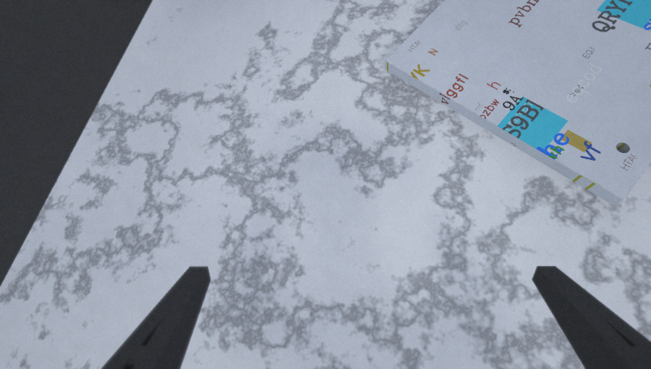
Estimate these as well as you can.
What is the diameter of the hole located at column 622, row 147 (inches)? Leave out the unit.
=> 0.2
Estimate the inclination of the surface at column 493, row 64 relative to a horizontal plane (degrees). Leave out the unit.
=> 0
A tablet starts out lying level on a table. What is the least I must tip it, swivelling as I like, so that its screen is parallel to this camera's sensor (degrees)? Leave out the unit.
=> 24
